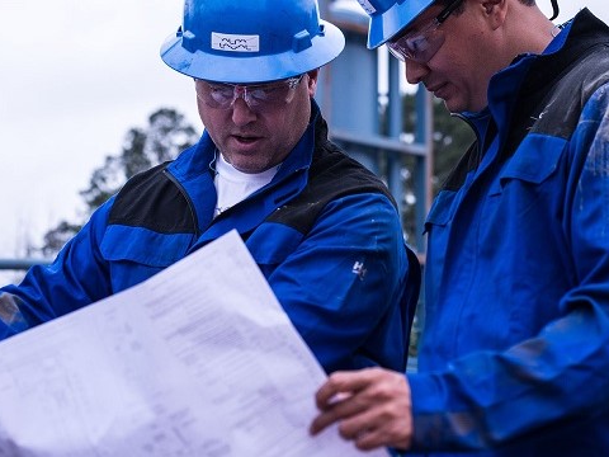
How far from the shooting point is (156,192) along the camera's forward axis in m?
2.99

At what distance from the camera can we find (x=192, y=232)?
284 centimetres

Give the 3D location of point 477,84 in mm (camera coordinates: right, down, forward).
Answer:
(343, -285, 2304)

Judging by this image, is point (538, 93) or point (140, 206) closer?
point (538, 93)

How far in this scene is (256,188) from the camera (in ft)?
9.64

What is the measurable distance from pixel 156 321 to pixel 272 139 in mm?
1102

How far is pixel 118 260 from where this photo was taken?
285cm

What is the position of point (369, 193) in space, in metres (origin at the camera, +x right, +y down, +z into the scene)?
(0.15, -0.08, 2.74)

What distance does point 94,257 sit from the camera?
9.71ft

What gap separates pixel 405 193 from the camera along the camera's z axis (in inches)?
1152

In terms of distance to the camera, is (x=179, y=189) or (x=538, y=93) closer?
(x=538, y=93)

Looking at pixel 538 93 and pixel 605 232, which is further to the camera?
pixel 538 93

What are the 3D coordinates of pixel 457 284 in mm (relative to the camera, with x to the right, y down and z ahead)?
(276, 102, 2101)

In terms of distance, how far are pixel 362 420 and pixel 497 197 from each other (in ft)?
1.91

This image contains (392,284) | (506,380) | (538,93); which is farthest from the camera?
(392,284)

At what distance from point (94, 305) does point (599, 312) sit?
80cm

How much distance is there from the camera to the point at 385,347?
265 centimetres

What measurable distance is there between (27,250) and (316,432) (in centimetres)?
1257

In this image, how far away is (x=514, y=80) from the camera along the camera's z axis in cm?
218

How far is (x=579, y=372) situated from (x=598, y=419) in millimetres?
257

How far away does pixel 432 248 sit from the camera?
2421 millimetres

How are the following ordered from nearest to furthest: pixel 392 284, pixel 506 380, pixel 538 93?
pixel 506 380 < pixel 538 93 < pixel 392 284

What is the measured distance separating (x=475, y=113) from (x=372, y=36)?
26 centimetres
